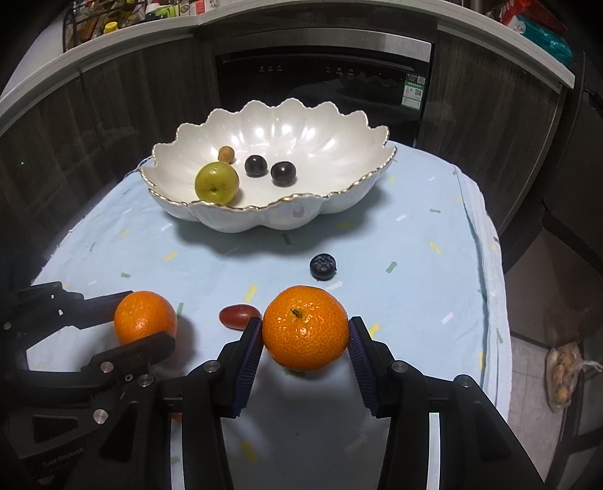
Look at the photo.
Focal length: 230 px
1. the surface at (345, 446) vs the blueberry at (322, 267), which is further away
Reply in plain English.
The blueberry at (322, 267).
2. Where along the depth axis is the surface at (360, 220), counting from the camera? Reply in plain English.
Close to 9.0in.
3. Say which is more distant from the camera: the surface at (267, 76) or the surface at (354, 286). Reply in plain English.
My answer is the surface at (267, 76).
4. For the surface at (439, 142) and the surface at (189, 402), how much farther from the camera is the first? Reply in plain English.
Around 14.6in deeper.
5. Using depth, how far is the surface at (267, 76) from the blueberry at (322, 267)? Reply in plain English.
Roughly 23.1in in a straight line.
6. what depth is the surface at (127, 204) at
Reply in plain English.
Roughly 10.1in from the viewpoint.
